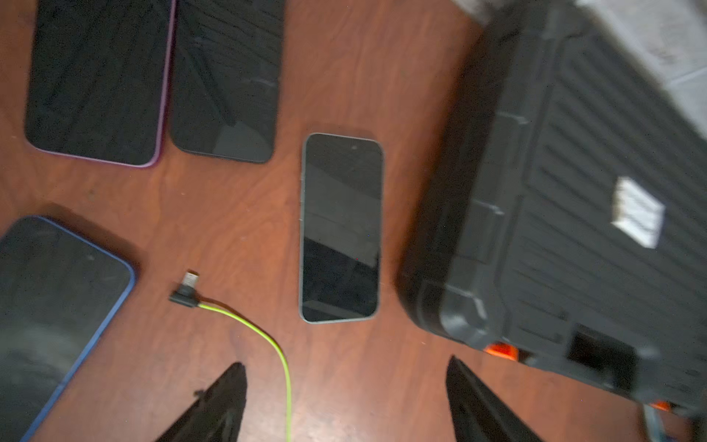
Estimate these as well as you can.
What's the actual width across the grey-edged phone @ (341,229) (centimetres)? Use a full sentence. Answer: For the grey-edged phone @ (341,229), the width is 7.4 cm.
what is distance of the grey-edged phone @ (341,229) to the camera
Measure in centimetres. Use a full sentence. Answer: The grey-edged phone @ (341,229) appears at a camera distance of 21.9 cm.
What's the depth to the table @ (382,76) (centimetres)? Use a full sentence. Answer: The distance between the lens and the table @ (382,76) is 23.7 cm.
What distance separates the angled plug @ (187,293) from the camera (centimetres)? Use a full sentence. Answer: Relative to the camera, the angled plug @ (187,293) sits at a depth of 18.3 cm.
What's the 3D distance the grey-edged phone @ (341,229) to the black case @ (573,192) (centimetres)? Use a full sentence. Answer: The 3D distance between the grey-edged phone @ (341,229) and the black case @ (573,192) comes to 19.5 cm.
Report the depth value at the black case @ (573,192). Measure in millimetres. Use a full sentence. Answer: The z-distance from the camera to the black case @ (573,192) is 203 mm.
